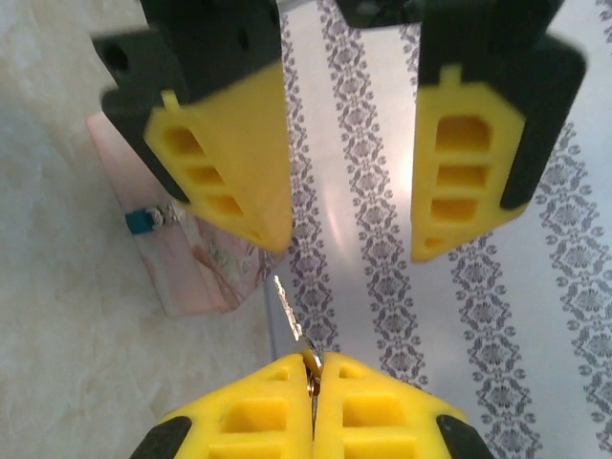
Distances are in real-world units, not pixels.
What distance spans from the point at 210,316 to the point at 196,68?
0.46 meters

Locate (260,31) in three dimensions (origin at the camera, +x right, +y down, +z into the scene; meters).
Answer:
(-0.013, -0.058, 0.108)

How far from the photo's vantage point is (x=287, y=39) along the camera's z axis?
0.74 m

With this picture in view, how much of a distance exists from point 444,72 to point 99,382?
1.274 feet

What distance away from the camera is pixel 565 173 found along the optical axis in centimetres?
53.6

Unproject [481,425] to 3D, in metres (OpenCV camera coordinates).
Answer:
(0.255, 0.279, 0.543)

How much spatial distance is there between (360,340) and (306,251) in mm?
180

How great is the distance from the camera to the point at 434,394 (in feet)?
1.87

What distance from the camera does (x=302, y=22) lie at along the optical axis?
0.73 metres

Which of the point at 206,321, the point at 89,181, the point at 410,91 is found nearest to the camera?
the point at 89,181

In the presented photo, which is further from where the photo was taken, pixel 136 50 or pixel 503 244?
pixel 503 244

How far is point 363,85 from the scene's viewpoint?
66.7cm

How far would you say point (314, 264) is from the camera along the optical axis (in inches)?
26.26

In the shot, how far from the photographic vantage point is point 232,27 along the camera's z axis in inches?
3.69

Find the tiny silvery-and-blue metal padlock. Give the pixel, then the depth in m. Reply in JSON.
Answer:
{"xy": [145, 222], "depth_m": 0.385}

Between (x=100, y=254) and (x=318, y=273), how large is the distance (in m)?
0.37

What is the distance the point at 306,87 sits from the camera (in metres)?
0.71

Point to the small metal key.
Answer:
(287, 304)

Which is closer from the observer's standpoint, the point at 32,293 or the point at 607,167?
the point at 32,293
